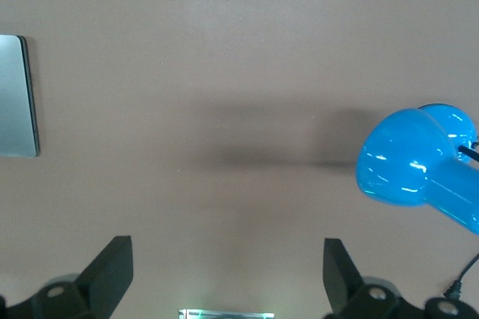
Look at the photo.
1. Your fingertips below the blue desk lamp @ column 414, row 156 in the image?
yes
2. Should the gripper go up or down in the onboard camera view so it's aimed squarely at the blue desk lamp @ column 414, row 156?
up
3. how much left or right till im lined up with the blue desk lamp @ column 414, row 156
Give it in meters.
right: 0.169
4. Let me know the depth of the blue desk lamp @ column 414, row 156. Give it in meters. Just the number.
0.314
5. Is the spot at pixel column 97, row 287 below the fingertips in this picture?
yes
